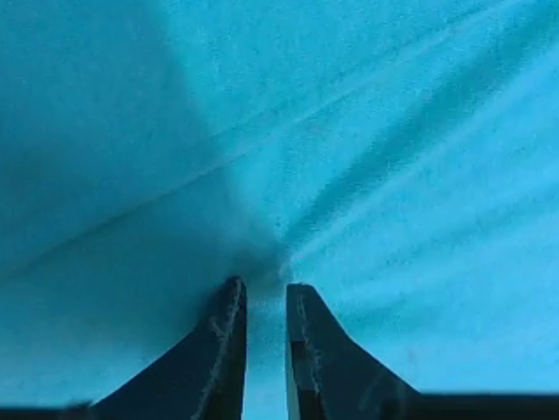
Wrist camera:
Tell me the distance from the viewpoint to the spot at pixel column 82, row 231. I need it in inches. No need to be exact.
about 5 inches
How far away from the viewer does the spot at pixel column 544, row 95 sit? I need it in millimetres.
about 164 millimetres
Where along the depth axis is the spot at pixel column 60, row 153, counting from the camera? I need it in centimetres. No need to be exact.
about 12 centimetres
